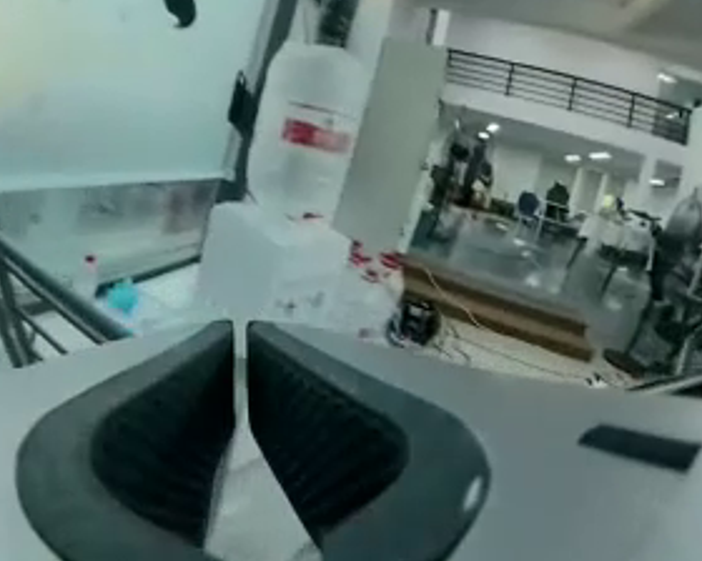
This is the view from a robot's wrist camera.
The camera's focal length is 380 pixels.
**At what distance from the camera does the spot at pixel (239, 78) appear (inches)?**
Depth: 56 in.

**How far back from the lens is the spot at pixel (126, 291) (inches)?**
Its depth is about 45 in.

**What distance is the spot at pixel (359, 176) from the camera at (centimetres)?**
I'd say 246 cm.

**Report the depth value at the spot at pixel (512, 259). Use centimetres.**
Estimated at 479 cm.

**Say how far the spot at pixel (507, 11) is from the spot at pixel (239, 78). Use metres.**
approx 2.97 m

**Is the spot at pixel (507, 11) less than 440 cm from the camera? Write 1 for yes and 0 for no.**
1

